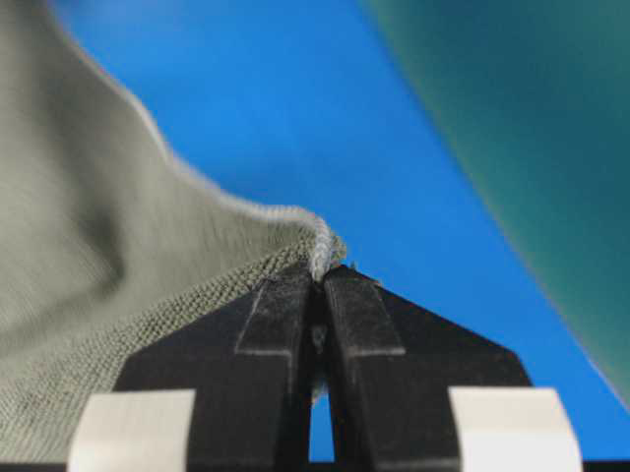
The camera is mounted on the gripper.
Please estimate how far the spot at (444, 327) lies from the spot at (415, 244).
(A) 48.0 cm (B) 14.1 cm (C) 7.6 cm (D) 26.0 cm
(A)

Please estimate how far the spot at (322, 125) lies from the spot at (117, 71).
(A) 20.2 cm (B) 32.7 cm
(A)

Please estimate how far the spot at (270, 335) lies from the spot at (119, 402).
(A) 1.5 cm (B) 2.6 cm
(B)

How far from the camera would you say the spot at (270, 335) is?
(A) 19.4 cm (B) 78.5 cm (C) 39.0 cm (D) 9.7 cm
(D)

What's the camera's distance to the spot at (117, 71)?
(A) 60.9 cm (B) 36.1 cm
(A)

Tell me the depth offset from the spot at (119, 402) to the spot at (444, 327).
2.2 cm.

